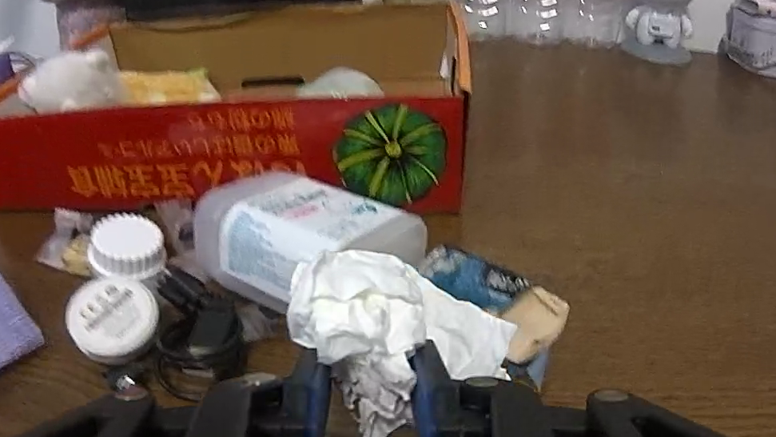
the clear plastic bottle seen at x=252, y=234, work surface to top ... 5.1cm.
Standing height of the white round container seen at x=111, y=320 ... 2.6cm.
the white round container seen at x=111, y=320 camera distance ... 23.1cm.
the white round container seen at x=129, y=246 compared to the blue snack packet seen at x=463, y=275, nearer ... The blue snack packet.
